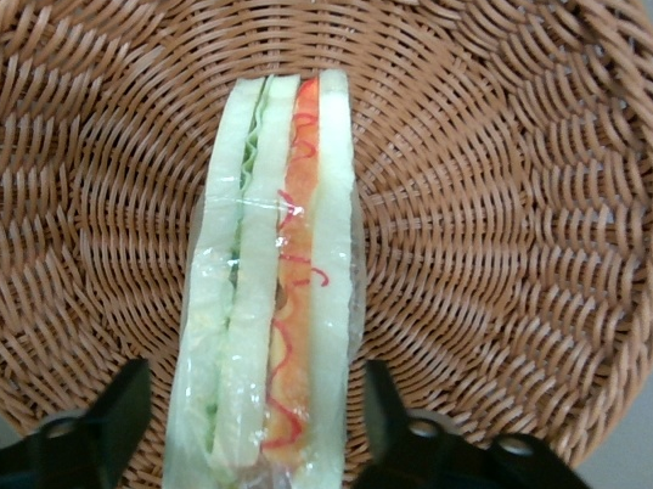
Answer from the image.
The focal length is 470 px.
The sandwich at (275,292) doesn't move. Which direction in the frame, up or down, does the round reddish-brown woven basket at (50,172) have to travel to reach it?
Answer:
Down.
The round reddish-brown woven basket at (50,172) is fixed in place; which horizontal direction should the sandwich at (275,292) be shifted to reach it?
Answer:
Left.
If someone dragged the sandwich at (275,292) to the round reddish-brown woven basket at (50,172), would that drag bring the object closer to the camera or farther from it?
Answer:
Farther.
